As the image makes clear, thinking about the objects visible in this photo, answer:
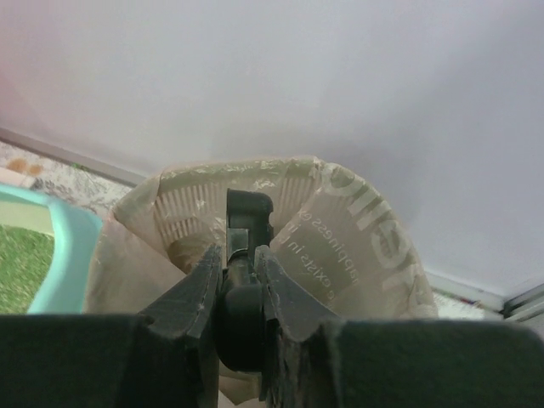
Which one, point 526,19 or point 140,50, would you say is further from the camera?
point 140,50

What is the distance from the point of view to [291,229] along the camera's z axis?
0.368 meters

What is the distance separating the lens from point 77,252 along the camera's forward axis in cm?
44.0

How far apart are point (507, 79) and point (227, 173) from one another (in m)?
0.268

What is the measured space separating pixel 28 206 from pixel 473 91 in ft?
1.955

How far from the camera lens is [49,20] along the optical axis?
455 millimetres

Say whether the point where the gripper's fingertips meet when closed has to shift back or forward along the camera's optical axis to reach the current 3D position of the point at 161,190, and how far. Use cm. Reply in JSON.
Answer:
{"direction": "forward", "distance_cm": 17.2}

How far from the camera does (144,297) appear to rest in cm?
30.8

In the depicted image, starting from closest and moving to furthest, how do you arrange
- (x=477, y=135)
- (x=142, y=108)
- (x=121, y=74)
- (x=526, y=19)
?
(x=526, y=19)
(x=477, y=135)
(x=121, y=74)
(x=142, y=108)

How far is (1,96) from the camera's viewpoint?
63.6 centimetres

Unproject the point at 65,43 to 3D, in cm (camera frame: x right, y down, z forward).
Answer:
(-28.3, -22.0, 48.0)

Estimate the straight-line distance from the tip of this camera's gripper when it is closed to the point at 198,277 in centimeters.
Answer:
4.0

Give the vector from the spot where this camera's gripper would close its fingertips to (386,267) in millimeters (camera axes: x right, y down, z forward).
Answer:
(106, 32, 159)

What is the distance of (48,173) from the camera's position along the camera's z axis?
675mm

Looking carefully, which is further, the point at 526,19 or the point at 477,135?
the point at 477,135

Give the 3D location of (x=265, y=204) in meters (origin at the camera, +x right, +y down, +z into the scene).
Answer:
(-0.004, 0.000, 0.214)

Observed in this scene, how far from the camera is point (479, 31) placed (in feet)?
1.061

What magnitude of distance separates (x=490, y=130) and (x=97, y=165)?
25.28 inches

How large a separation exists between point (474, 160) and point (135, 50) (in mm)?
427

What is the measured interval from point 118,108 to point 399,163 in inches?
16.49

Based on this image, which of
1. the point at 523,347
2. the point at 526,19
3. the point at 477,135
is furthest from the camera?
the point at 477,135

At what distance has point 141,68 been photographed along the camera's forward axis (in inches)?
18.67

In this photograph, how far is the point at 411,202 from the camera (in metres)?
0.520

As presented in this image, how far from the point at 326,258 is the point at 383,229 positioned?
0.215 feet

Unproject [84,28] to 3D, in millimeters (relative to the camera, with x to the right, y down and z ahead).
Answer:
(-239, -224, 449)

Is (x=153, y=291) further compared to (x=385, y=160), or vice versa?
(x=385, y=160)

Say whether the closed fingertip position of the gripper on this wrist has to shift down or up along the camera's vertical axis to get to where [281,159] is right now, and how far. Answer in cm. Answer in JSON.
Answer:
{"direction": "up", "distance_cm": 6.0}
